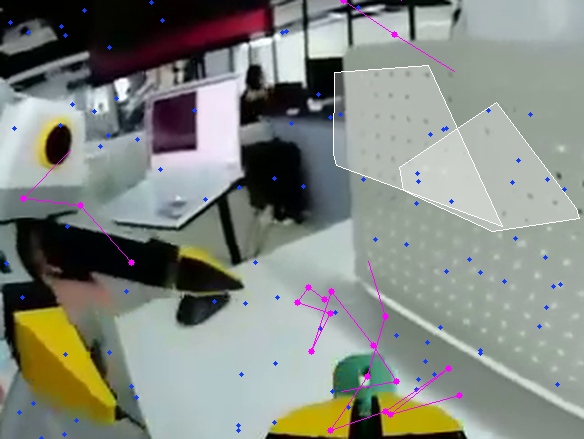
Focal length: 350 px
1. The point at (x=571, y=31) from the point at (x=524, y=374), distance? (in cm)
269.3 centimeters
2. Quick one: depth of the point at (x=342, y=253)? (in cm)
68.2 centimeters
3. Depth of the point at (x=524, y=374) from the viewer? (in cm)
32.0 centimeters
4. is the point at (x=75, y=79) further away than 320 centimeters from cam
yes
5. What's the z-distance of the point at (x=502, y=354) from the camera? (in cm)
34.5 centimeters
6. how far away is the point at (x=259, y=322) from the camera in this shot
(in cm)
53.0 centimeters
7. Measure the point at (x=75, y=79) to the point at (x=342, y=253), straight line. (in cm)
537.2 centimeters
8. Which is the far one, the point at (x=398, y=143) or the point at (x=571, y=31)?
the point at (x=571, y=31)
